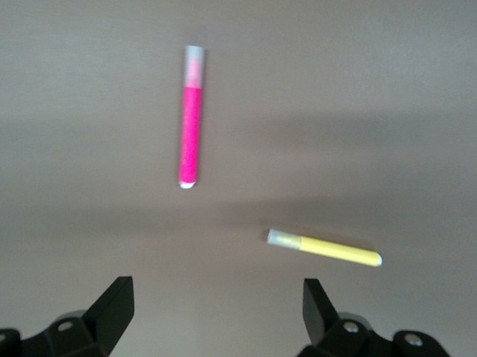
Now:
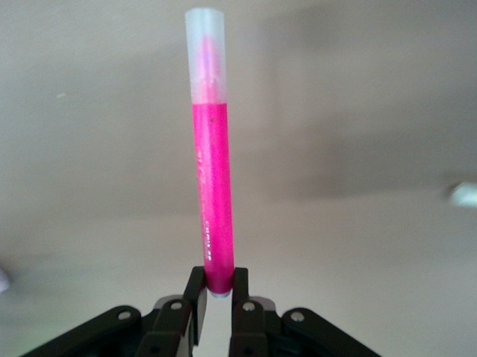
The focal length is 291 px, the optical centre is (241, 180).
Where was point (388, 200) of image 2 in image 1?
[225, 239]
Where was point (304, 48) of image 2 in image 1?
[165, 119]
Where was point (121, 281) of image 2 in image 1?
out of view
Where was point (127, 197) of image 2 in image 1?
[4, 215]
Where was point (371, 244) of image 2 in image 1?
[215, 277]
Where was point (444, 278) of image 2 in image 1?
[272, 312]
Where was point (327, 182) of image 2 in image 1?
[179, 219]
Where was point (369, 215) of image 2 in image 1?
[212, 251]
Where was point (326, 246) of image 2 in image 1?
[179, 277]
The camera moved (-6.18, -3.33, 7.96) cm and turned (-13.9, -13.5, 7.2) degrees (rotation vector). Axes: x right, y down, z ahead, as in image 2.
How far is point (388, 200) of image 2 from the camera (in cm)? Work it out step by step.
In image 1: (225, 239)
Lens distortion: small
Corrected for the turn = (225, 239) rotated by (13.9, 13.5, -7.2) degrees = (297, 165)
Shift in x = 297 - 388 = -91 px
Pixels from centre = 297 - 241 = 56 px
Depth = (focal length * move right - pixels from centre * move ahead) / shift = (291 * (-6.18) - 56 * 7.96) / (-91) = (-1798.38 - 445.76) / (-91) = -2244.14 / (-91) = 24.7 cm
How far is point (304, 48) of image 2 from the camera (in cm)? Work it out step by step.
In image 1: (165, 119)
Lens distortion: small
Corrected for the turn = (165, 119) rotated by (13.9, 13.5, -7.2) degrees = (220, 50)
Shift in x = 220 - 304 = -84 px
Pixels from centre = 220 - 241 = -21 px
Depth = (focal length * move right - pixels from centre * move ahead) / shift = (291 * (-6.18) - (-21) * 7.96) / (-84) = (-1798.38 - (-167.16)) / (-84) = -1631.22 / (-84) = 19.4 cm
